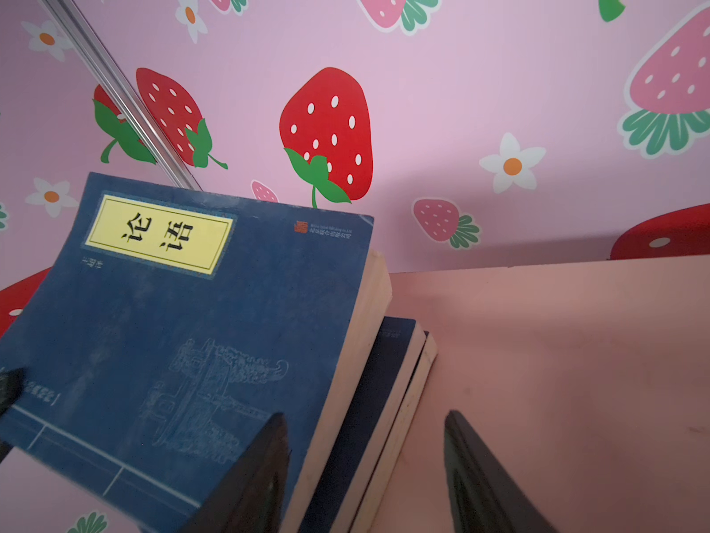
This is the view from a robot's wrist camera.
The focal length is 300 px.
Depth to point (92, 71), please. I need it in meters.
approx. 0.587 meters
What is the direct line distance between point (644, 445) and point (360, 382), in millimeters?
approx. 104 millimeters
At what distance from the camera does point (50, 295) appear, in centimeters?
approx. 17.4 centimeters
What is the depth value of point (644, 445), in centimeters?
approx. 9.6 centimeters
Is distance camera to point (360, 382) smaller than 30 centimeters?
yes
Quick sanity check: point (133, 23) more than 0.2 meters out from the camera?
yes
